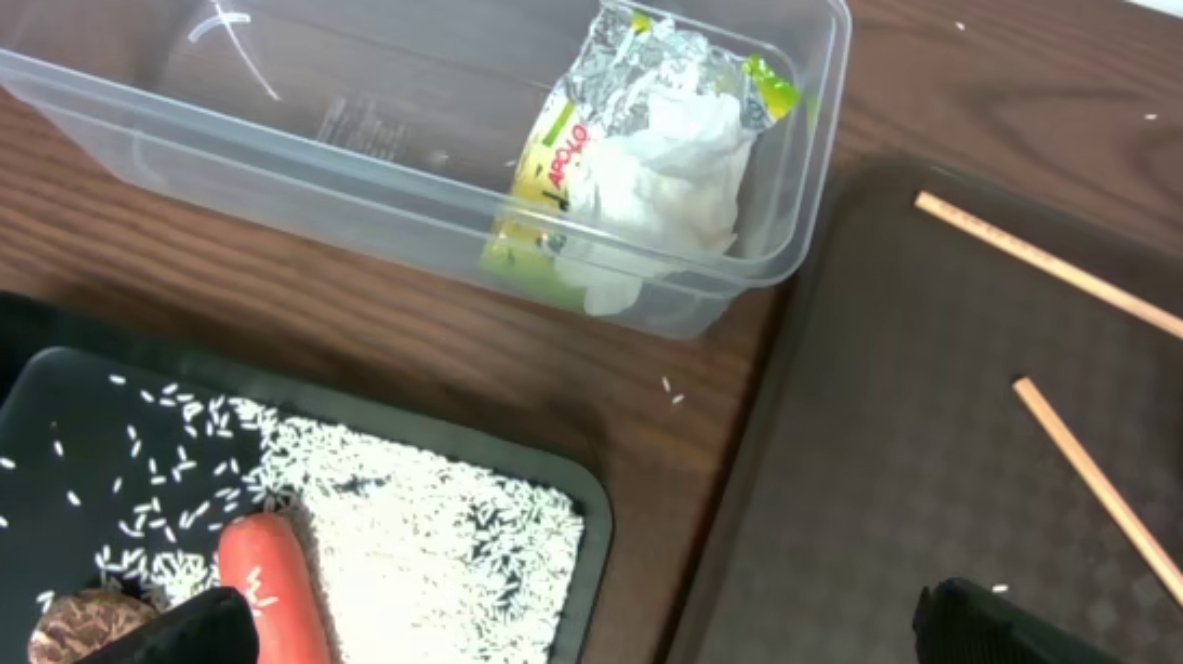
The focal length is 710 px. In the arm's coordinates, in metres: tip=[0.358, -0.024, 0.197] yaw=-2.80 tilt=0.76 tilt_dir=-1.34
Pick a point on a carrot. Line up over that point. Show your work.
Carrot: at (260, 548)
Going straight down, the gripper lands at: (533, 601)
Error right in the picture ≈ -0.102 m
Error up in the picture ≈ 0.018 m
Picture right, in the arm's axes = (cos(yaw), sin(yaw)) = (cos(-2.80), sin(-2.80)) = (-0.942, -0.335)
Picture up, in the arm's axes = (-sin(yaw), cos(yaw)) = (0.335, -0.942)
Move = error right * picture right + error up * picture up = -0.102 * (-0.942, -0.335) + 0.018 * (0.335, -0.942) = (0.102, 0.017) m
Goal = tip + move = (0.358, -0.024) + (0.102, 0.017) = (0.460, -0.007) m
Distance to move = sqrt(0.102^2 + 0.017^2) = 0.103 m
Lined up before the move (within 0.02 m)? 0.103 >= 0.02, so no
